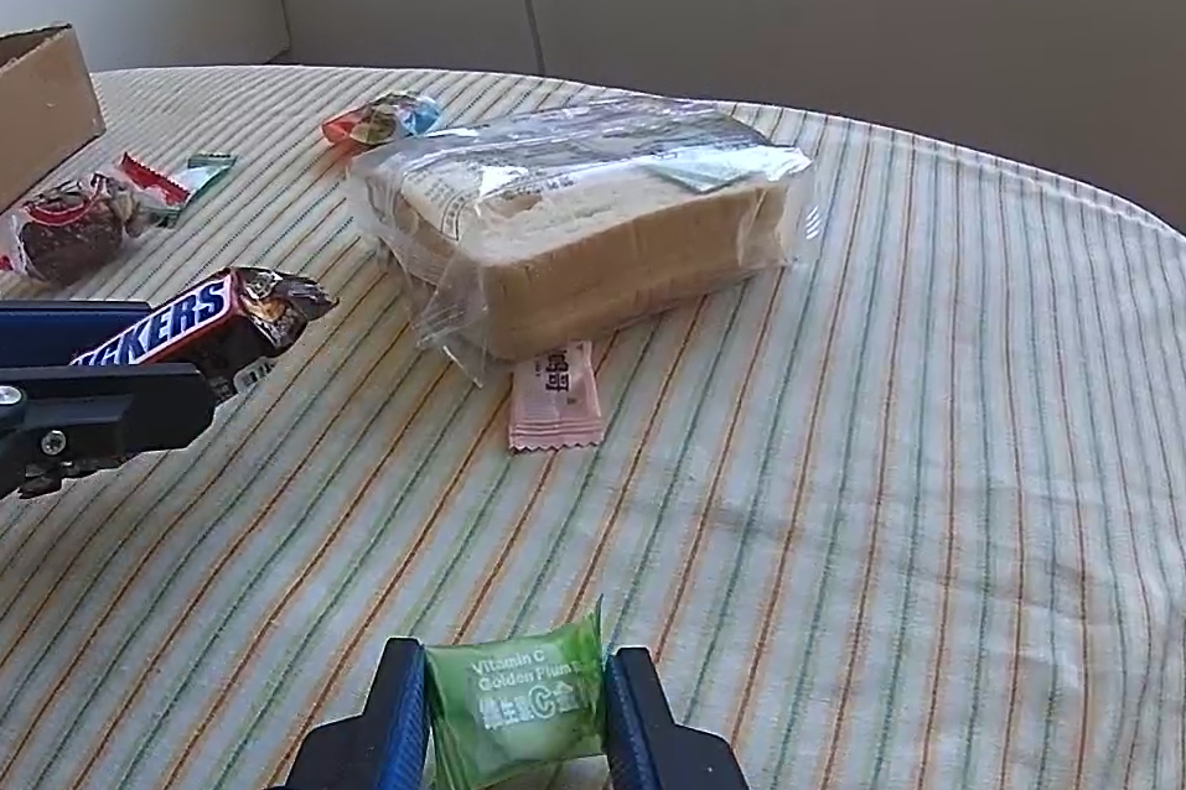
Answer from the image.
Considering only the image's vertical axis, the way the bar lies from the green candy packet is up.
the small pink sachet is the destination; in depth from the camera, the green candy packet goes farther
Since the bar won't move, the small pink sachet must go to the left in the image to meet it.
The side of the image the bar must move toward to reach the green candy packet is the right.
